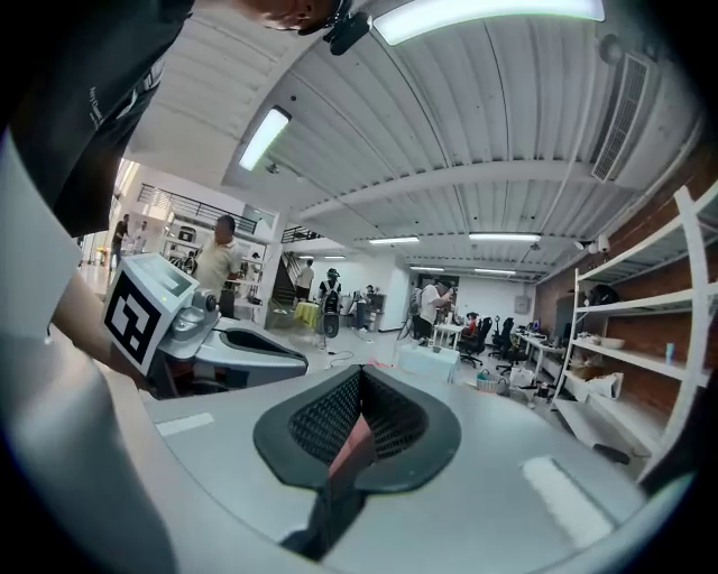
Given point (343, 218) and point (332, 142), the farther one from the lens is point (343, 218).
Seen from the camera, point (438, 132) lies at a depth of 1.30 m.
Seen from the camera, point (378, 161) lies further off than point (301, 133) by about 0.37 m.
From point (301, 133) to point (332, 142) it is 0.40 m.
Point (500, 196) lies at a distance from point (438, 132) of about 1.43 m.
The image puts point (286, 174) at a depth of 2.45 m.
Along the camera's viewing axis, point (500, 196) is 1.91 m out.
